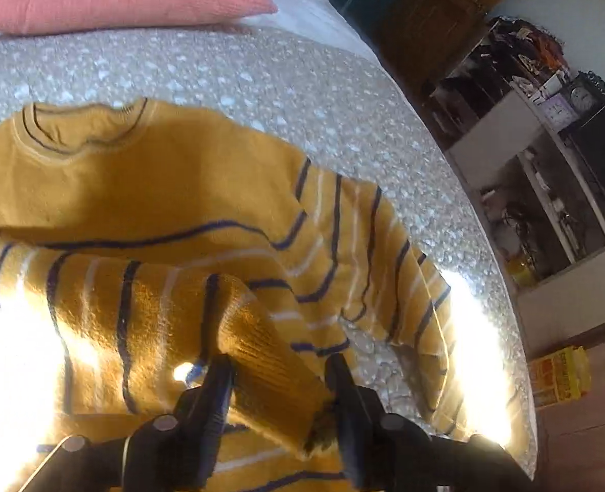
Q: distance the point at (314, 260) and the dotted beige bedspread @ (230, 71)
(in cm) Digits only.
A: 26.5
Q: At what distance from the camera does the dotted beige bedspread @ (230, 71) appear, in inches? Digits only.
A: 13.1
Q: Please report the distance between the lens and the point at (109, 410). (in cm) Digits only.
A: 12.9
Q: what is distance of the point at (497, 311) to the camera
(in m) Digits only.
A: 0.348
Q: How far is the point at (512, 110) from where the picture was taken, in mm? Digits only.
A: 1218
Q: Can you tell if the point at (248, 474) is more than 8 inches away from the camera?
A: No.
